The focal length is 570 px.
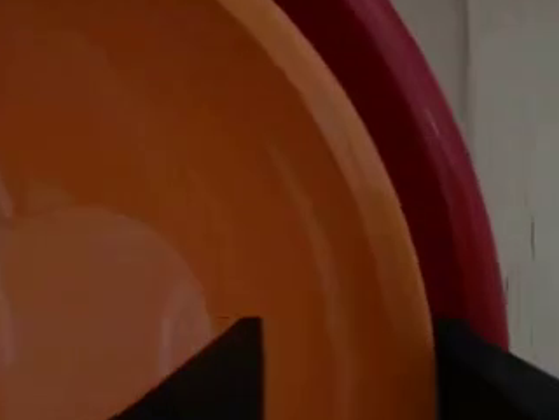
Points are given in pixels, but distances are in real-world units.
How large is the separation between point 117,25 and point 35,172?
50mm

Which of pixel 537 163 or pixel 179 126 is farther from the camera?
pixel 537 163

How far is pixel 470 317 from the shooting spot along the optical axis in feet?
0.35

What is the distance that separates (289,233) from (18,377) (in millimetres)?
86

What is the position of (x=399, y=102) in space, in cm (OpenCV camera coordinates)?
(2.3, -2.1, 11.2)

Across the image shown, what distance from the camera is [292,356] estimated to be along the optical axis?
0.408ft

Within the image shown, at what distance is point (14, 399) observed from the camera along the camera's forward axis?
14.9 centimetres

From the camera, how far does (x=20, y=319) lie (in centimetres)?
15.1

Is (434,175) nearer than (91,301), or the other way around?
(434,175)

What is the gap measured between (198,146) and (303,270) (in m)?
0.04

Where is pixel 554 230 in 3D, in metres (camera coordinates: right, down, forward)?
(0.104, 0.008, 0.212)

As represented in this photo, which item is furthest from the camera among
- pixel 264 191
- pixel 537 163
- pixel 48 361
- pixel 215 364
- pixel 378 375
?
pixel 537 163

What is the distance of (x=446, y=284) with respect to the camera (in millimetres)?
111

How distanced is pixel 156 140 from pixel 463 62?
13.5cm

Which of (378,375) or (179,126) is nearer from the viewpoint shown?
(378,375)

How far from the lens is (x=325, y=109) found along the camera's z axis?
0.10 meters

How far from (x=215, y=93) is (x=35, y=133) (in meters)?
0.05

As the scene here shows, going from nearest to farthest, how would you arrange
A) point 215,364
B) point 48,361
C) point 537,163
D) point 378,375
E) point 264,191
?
1. point 215,364
2. point 378,375
3. point 264,191
4. point 48,361
5. point 537,163

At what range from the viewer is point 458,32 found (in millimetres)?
221

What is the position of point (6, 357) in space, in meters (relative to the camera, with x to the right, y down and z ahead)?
(-0.073, 0.039, 0.150)

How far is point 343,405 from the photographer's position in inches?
4.41

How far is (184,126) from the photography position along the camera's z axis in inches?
5.16

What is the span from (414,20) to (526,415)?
184 mm
